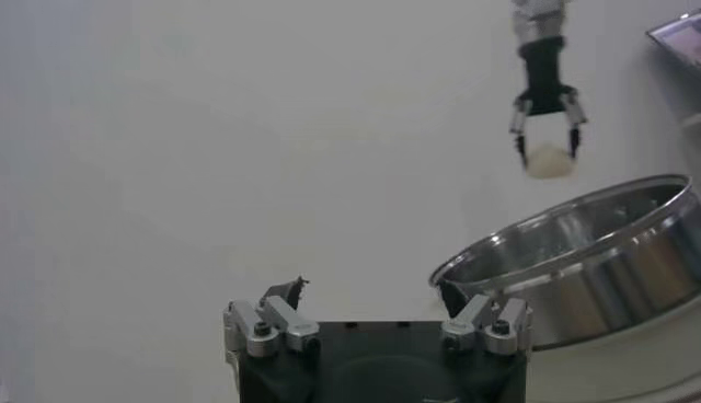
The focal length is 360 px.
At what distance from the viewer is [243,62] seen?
74.2 centimetres

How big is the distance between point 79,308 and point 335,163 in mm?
544

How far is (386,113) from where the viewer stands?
78.7 centimetres

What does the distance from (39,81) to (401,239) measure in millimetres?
758

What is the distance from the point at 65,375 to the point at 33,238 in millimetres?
250

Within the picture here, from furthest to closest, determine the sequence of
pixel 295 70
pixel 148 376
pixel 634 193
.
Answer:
pixel 295 70, pixel 148 376, pixel 634 193

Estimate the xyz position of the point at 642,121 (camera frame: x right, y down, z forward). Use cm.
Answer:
(75.2, -21.2, 92.4)

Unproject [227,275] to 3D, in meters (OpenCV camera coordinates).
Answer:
(-0.240, 0.139, 0.689)

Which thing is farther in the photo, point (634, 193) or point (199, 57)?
point (199, 57)

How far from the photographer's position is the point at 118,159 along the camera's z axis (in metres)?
0.68

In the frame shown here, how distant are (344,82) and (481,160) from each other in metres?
0.35

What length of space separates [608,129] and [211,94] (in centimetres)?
94.6

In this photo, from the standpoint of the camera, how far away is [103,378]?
63.8cm

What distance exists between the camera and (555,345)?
296 millimetres

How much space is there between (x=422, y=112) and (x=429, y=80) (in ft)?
0.27

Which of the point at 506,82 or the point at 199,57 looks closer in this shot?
the point at 199,57

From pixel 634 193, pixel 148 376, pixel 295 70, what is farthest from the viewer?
pixel 295 70

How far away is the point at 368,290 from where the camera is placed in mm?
722

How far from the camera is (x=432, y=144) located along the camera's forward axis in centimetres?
79.8

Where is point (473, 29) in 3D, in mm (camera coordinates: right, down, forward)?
(294, -421, 867)

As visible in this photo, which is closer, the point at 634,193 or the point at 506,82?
the point at 634,193

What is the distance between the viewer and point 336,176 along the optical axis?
0.75 metres

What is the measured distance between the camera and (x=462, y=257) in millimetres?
520
